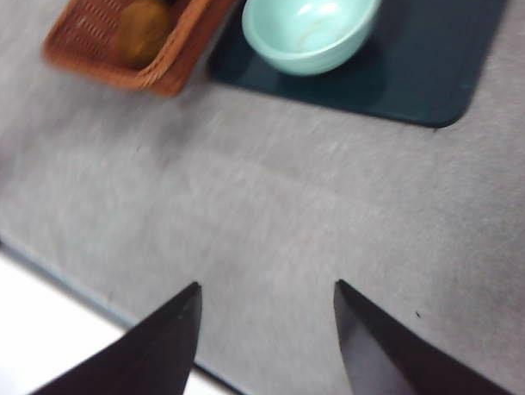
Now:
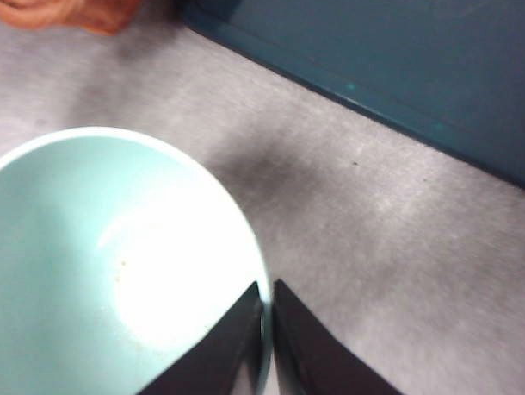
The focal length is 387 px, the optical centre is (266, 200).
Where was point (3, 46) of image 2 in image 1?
[111, 115]
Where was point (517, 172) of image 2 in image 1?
[396, 115]
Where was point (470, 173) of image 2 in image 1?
[374, 122]
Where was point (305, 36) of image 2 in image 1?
[279, 75]
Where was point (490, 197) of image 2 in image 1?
[386, 131]
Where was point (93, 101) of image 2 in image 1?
[168, 132]
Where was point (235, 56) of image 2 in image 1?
[244, 93]
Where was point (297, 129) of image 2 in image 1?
[281, 121]
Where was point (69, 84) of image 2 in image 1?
[153, 126]
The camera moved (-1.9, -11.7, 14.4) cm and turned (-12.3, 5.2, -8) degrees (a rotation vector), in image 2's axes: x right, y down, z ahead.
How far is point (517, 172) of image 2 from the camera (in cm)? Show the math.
Match in image 1: (396, 115)
Lens distortion: small
Corrected for the turn = (396, 115) rotated by (12.3, -5.2, 8) degrees = (382, 44)
Shift in x = 382 - 517 = -135 px
Pixels from centre = 382 - 266 = 116 px
Depth = (focal length × move right - pixels from centre × move ahead) / shift = (387 × (-1.9) - 116 × 14.4) / (-135) = (-735.3 - 1670.4) / (-135) = -2405.7 / (-135) = 17.8 cm
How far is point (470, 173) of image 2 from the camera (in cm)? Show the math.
Match in image 1: (374, 122)
Lens distortion: small
Corrected for the turn = (374, 122) rotated by (12.3, -5.2, 8) degrees = (359, 48)
Shift in y = 48 - 173 = -125 px
Pixels from centre = 48 - 200 = -152 px
Depth = (focal length × move down - pixels from centre × move ahead) / shift = (387 × (-11.7) - (-152) × 14.4) / (-125) = (-4527.9 - (-2188.8)) / (-125) = -2339.1 / (-125) = 18.7 cm
